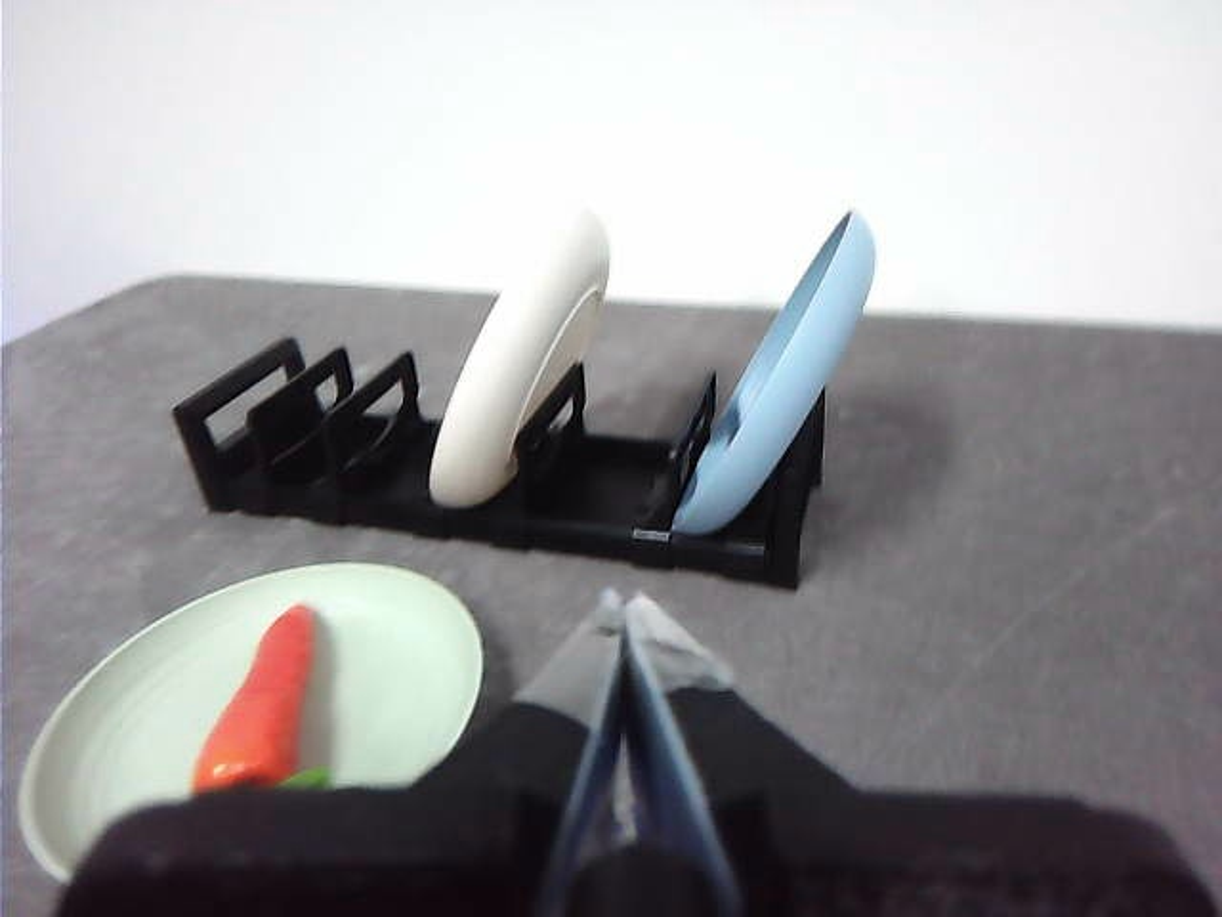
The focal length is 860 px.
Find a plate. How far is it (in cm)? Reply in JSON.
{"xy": [791, 367], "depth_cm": 39.6}
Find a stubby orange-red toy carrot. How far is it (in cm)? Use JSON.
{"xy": [252, 740], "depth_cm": 36.1}
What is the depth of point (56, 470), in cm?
64.9
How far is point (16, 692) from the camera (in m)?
0.449
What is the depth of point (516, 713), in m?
0.094
